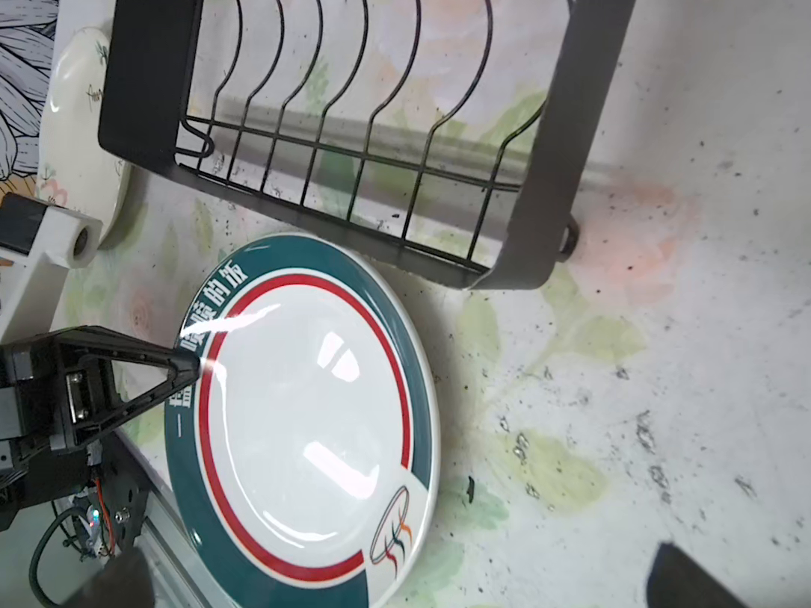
**Question:** How far is the teal-rimmed plate @ (x=309, y=434) beyond where the jaws currently end, along the gripper axis?
[1] 6 inches
[2] 14 inches
**Answer:** [1]

**Question:** Relative to my gripper, is the teal-rimmed plate @ (x=309, y=434) on the left or the right?
[1] right
[2] left
**Answer:** [2]

